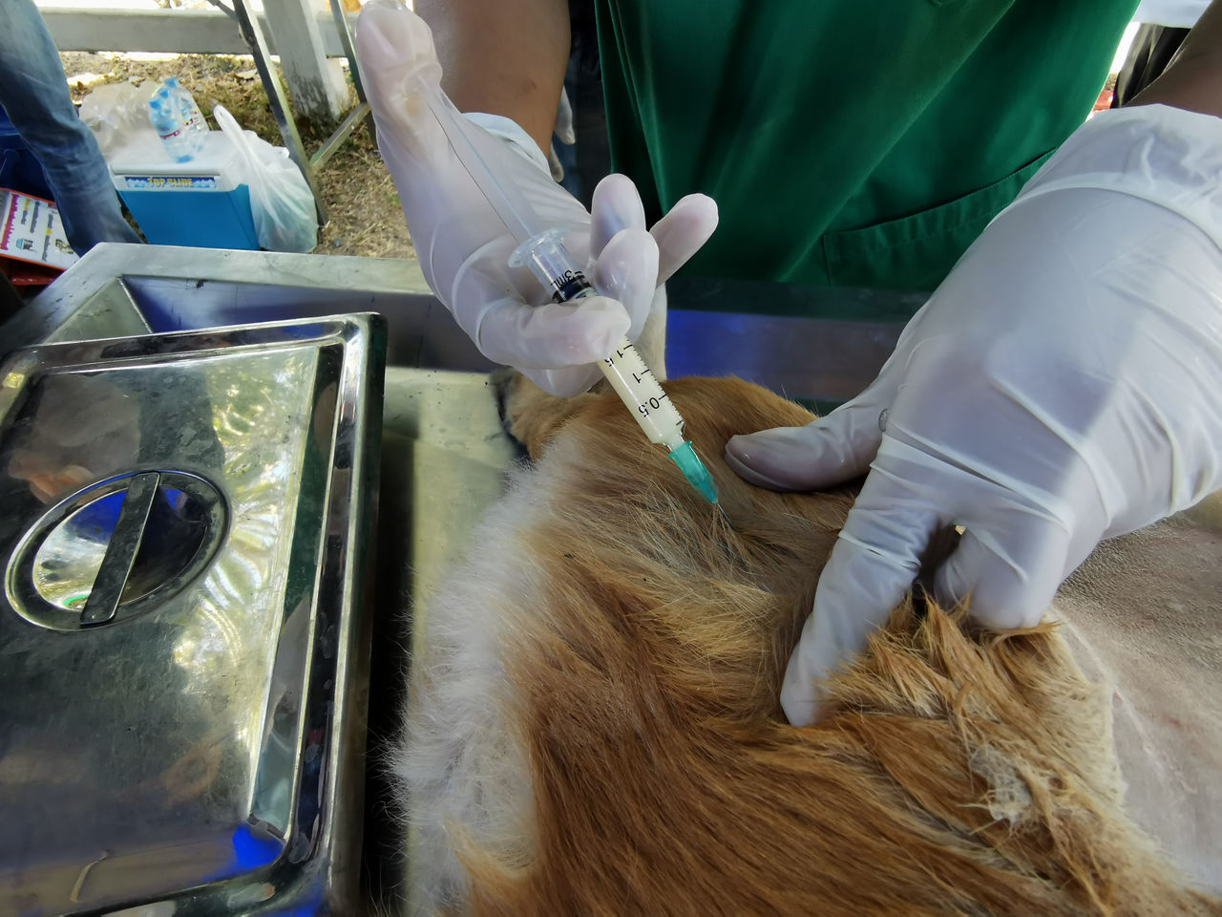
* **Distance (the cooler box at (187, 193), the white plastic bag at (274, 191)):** 0.176 m
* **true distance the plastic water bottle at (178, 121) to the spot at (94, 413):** 1.189 m
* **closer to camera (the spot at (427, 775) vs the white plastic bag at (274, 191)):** the spot at (427, 775)
